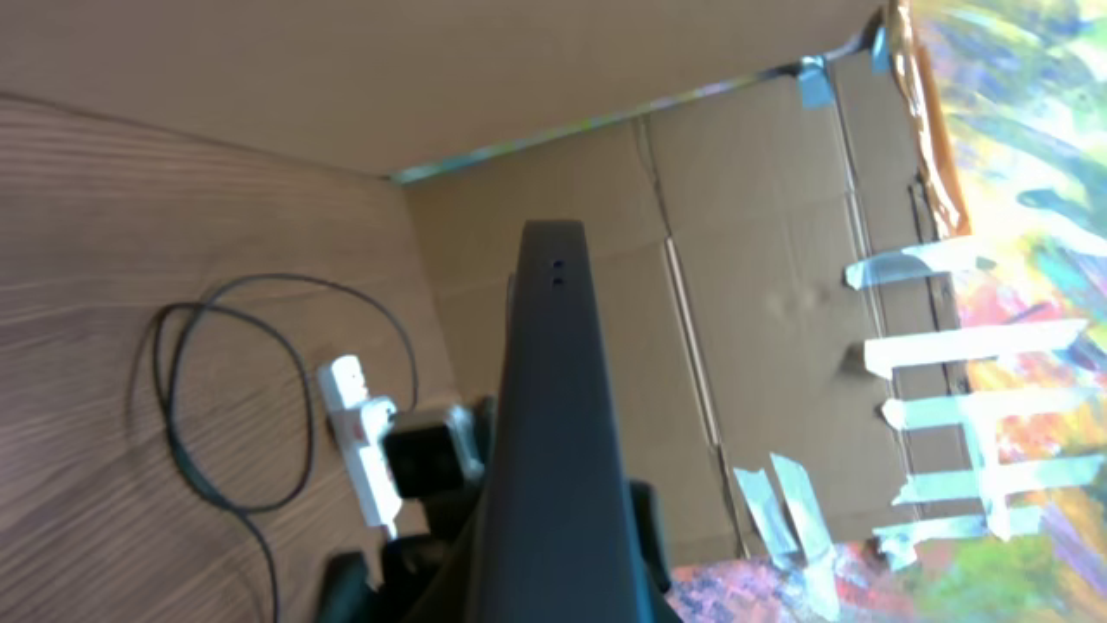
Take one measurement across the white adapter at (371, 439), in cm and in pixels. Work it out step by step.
True size ≈ 20.7 cm
Opposite edges: (344, 357), (396, 515)
Size in pixels = √((396 - 344)² + (515 - 357)²) = 166 px
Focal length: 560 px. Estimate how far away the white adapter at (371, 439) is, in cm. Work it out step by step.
Depth = focal length × true size / size in pixels = 560 × 20.7 / 166 = 69.8 cm
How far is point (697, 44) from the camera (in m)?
0.669
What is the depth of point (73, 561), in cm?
36.1
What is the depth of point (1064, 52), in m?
0.842
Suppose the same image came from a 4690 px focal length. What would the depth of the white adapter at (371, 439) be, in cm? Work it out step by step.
Depth = focal length × true size / size in pixels = 4690 × 20.7 / 166 = 584.8 cm
